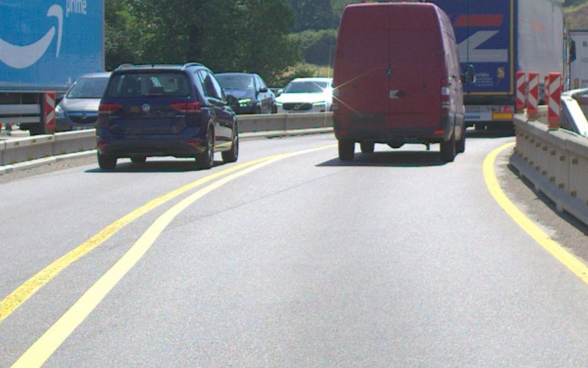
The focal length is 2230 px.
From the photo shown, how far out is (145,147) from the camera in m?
33.6

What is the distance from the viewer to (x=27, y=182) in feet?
102

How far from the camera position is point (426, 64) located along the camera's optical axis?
36011mm

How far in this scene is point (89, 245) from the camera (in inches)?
793

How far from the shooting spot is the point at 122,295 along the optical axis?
1589 cm

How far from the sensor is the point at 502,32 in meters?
56.8

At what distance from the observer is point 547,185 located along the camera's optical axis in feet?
99.5

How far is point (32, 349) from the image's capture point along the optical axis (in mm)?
12912

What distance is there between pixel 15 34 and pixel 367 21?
1330cm

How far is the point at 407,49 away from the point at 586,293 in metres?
19.8

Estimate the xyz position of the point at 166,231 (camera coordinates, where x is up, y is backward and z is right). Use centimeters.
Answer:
(-46, -2175, -124)

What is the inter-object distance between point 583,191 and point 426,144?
444 inches

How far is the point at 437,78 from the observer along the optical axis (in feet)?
118

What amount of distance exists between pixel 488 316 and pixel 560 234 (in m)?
6.69

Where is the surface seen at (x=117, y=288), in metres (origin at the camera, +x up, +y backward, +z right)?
(-0.76, -16.37, -1.30)

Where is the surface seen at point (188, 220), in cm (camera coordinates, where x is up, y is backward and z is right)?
(-38, -2311, -109)
